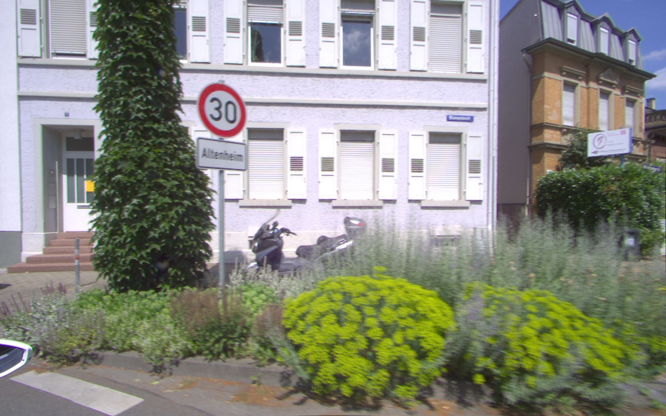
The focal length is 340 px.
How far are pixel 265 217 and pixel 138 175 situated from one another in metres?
5.39

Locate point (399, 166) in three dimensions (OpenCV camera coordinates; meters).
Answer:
(1.87, -1.30, 9.63)

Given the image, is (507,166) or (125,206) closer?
(125,206)

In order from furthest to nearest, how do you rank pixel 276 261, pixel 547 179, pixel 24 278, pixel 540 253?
pixel 547 179
pixel 24 278
pixel 276 261
pixel 540 253

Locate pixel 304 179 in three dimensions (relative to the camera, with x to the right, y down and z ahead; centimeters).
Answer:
(-81, -94, 942)

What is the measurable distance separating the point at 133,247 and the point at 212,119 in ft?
5.84

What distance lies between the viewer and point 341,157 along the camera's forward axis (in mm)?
9689

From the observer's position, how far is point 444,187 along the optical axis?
32.7 ft

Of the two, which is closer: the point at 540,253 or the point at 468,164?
the point at 540,253

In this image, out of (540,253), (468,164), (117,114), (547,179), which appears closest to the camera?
(540,253)

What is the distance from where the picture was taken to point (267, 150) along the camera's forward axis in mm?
9543

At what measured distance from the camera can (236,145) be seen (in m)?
3.91

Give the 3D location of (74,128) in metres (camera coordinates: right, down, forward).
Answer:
(-7.08, -2.27, 9.32)

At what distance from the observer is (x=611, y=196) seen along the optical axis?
10.4m

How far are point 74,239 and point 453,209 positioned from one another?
10.5m

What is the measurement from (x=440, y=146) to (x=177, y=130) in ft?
24.4

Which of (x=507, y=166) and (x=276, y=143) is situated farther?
(x=507, y=166)

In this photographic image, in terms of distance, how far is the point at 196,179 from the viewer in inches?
186

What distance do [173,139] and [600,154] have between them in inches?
515

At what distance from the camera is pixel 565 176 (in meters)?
12.1

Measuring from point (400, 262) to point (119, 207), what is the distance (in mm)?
3348

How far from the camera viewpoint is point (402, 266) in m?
4.07

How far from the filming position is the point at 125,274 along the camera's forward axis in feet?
13.4
